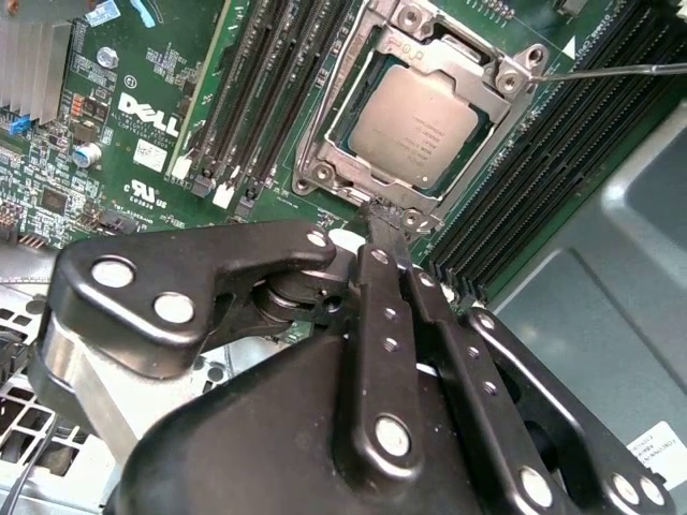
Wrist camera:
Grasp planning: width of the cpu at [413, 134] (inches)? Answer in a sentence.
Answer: The physical width of the cpu at [413, 134] comes out to 1.7 in.
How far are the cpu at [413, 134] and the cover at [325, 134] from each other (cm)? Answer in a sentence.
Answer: The Euclidean distance from the cpu at [413, 134] to the cover at [325, 134] measures 3.6 cm.
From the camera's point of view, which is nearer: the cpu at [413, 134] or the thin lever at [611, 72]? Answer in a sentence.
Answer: The nearer to the camera, of the cpu at [413, 134] and the thin lever at [611, 72], is the thin lever.
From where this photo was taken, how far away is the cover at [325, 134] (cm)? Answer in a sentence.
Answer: The z-distance from the camera to the cover at [325, 134] is 17.7 cm.
